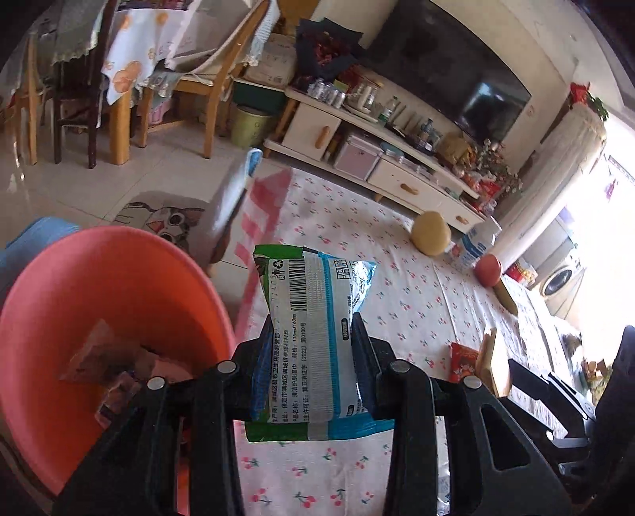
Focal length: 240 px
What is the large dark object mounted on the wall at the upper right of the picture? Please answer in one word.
Television
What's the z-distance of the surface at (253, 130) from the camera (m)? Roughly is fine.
1.26 metres
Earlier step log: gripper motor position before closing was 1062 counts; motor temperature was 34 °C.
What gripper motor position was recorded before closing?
1062 counts
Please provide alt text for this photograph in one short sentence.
A black gripper holds a printed packet in a cluttered living room.
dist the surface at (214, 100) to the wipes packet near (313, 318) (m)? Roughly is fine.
1.21 metres
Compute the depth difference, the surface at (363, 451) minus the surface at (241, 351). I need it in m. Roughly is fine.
0.07 metres
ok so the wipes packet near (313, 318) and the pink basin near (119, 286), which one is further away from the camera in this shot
the pink basin
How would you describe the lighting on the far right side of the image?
The far right side is very bright and partly overexposed.
